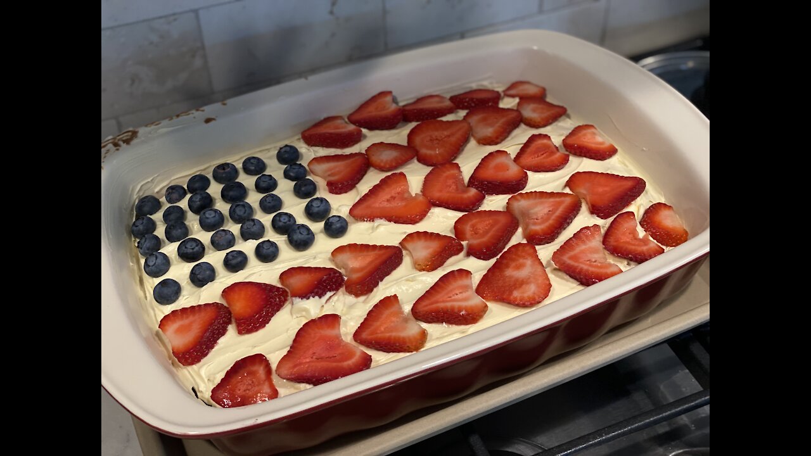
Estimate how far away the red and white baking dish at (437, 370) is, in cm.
41.3
